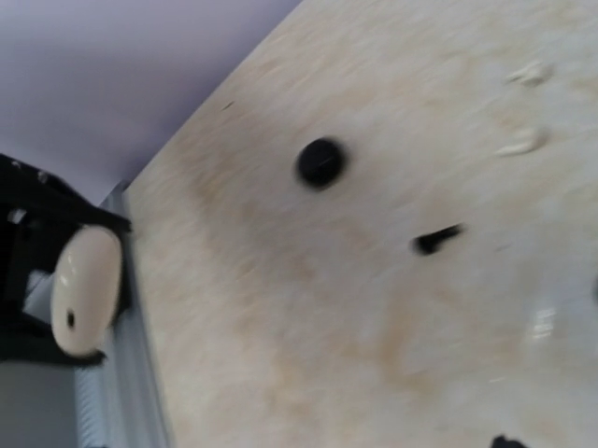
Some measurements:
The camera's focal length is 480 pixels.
larger camera distance the spot at pixel (211, 47) or the spot at pixel (421, 418) = the spot at pixel (211, 47)
spatial distance the spot at pixel (79, 391) to the spot at pixel (211, 47) = 54.7 cm
the spot at pixel (79, 391) observed depth = 51.6 cm
the spot at pixel (469, 242) distance to camera = 29.6 cm
